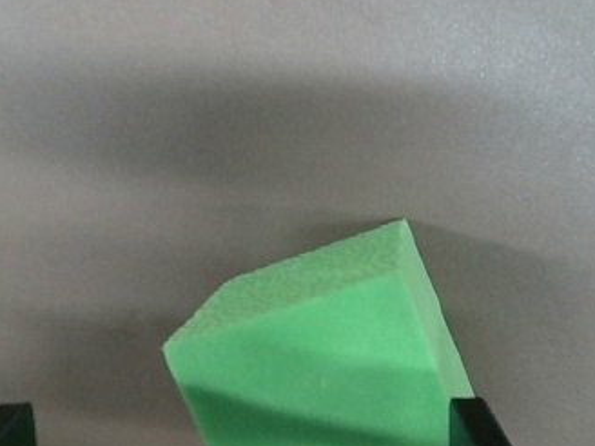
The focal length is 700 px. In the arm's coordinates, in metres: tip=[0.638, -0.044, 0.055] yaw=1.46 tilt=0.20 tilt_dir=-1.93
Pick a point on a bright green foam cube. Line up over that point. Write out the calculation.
Bright green foam cube: at (316, 368)
Spot straight below the gripper: (244, 410)
Gap right in the picture ≈ 0.019 m
Gap up in the picture ≈ 0.014 m
Picture right, in the arm's axes = (cos(yaw), sin(yaw)) = (cos(1.46), sin(1.46)) = (0.111, 0.994)
Picture up, in the arm's axes = (-sin(yaw), cos(yaw)) = (-0.994, 0.111)
Move = gap right * picture right + gap up * picture up = 0.019 * (0.111, 0.994) + 0.014 * (-0.994, 0.111) = (-0.012, 0.020) m
New position = tip + move = (0.638, -0.044) + (-0.012, 0.020) = (0.626, -0.024) m
Distance to move = sqrt((-0.012)^2 + 0.020^2) = 0.023 m
Lined up before the move (within 0.02 m)? 0.023 >= 0.02, so no
